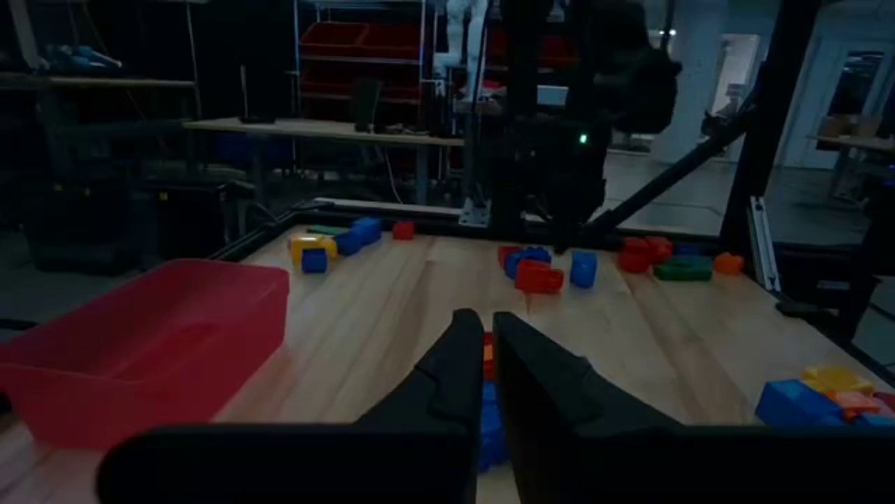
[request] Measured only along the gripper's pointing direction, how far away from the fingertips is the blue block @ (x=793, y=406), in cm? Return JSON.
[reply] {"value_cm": 18.5}
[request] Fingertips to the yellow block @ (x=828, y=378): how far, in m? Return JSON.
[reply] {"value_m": 0.417}
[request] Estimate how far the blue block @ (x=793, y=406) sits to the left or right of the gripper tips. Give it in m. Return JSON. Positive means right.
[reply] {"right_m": 0.249}
